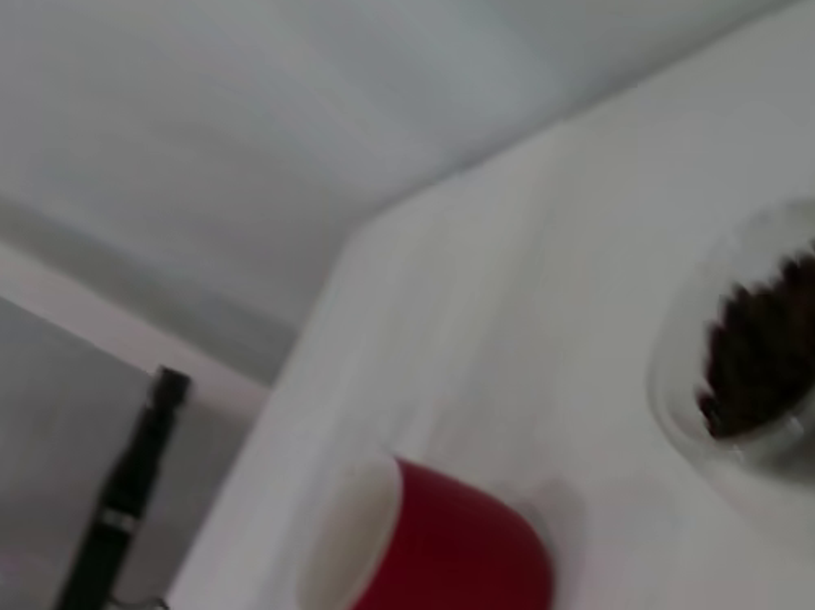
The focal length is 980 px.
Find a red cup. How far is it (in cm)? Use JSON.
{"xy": [420, 552], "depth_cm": 39.1}
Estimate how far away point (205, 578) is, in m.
0.820
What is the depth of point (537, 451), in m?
0.496
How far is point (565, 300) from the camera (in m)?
0.559
